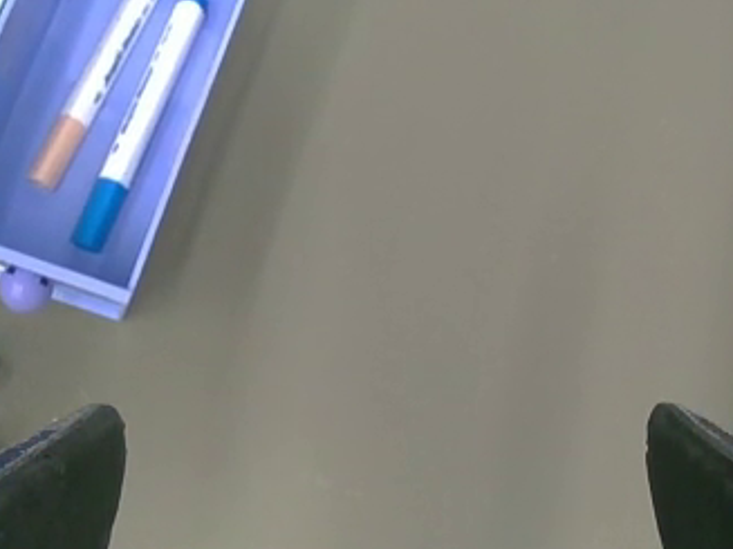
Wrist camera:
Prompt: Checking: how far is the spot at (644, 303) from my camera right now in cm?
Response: 44 cm

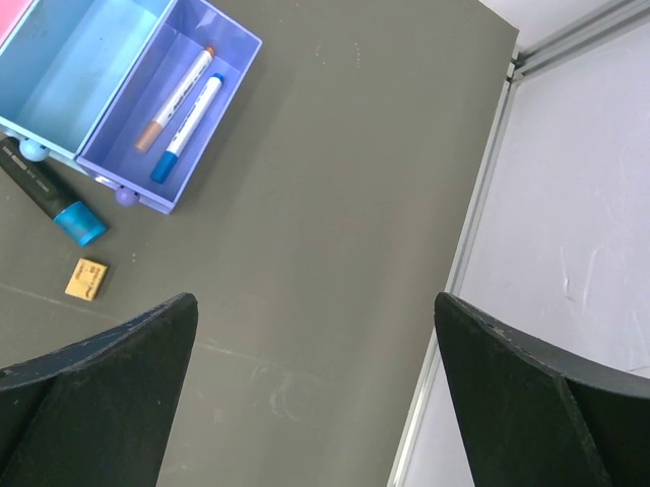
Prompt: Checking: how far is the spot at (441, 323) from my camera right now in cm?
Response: 14 cm

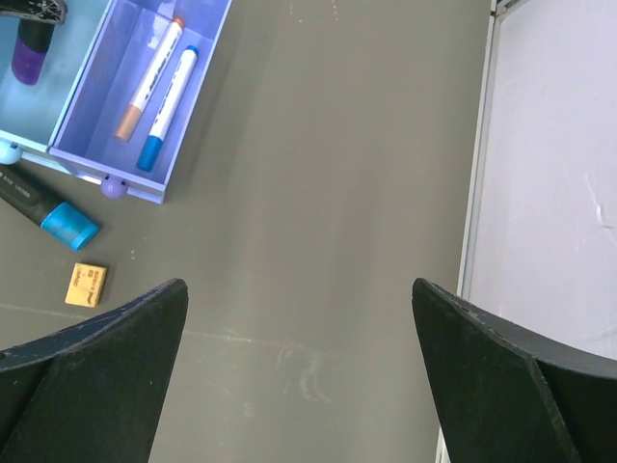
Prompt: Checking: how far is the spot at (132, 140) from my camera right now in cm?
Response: 33 cm

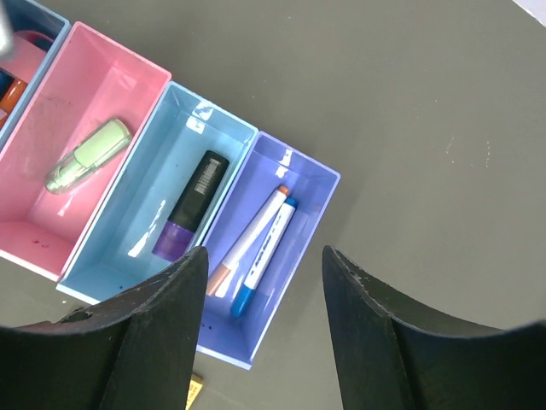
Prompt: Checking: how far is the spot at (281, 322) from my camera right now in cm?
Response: 34 cm

